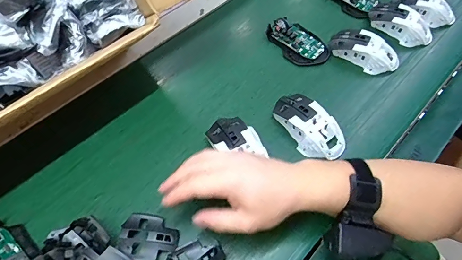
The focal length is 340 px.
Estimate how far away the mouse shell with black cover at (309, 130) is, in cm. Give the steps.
Edges: (288, 95), (334, 159)
Actual size: about 11.3 cm
Size in pixels = sqrt((334 - 288)^2 + (159 - 95)^2) = 79 px
Depth = focal length * actual size / size in pixels = 340 * 11.3 / 79 = 48.6 cm
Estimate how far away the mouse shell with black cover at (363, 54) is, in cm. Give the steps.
Edges: (335, 34), (397, 68)
Actual size: about 11.9 cm
Size in pixels = sqrt((397 - 335)^2 + (68 - 34)^2) = 71 px
Depth = focal length * actual size / size in pixels = 340 * 11.9 / 71 = 57.0 cm
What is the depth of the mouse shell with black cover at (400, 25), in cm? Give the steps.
Edges: (374, 7), (431, 42)
Actual size: about 12.0 cm
Size in pixels = sqrt((431 - 374)^2 + (42 - 7)^2) = 67 px
Depth = focal length * actual size / size in pixels = 340 * 12.0 / 67 = 60.9 cm
